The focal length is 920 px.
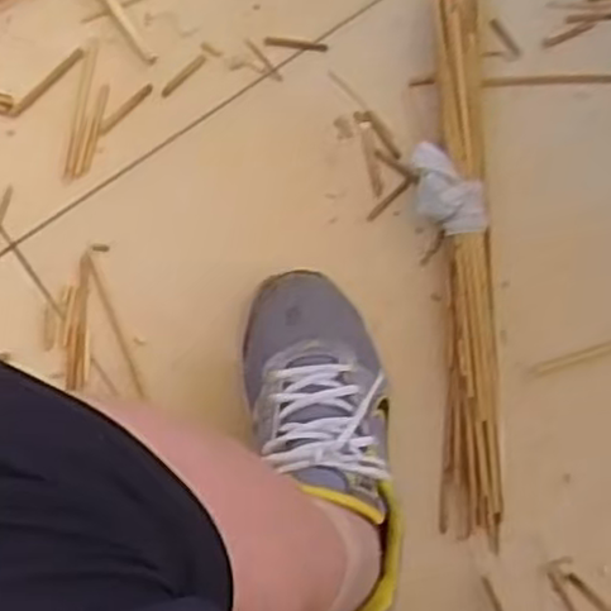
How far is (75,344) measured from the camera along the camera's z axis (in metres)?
0.624

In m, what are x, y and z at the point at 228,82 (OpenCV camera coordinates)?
(-0.055, -0.157, 0.654)

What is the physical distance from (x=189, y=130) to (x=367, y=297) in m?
0.171

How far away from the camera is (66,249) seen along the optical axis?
63.0cm

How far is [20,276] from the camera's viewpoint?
0.624 m

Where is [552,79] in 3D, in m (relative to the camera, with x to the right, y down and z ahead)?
(0.172, -0.159, 0.671)

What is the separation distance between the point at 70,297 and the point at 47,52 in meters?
0.172

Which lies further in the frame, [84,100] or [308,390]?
[84,100]

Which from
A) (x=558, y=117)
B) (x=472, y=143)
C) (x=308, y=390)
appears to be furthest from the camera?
(x=558, y=117)

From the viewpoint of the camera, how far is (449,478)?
64.8 cm

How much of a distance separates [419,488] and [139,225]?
0.272 m

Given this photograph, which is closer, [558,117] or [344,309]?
[344,309]

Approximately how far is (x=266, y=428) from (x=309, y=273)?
0.372 feet

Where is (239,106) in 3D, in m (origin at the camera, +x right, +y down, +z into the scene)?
(-0.047, -0.140, 0.654)

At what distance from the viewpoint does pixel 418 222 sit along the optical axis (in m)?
0.666

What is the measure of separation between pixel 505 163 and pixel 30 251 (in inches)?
14.82

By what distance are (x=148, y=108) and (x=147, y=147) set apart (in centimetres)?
2.8

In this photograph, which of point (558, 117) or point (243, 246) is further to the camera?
point (558, 117)

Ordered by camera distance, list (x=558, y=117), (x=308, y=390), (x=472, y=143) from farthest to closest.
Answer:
(x=558, y=117) → (x=472, y=143) → (x=308, y=390)

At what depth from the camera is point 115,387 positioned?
2.042 feet

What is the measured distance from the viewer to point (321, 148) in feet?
2.155

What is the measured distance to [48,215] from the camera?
2.067 feet

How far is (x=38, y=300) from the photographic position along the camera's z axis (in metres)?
0.624
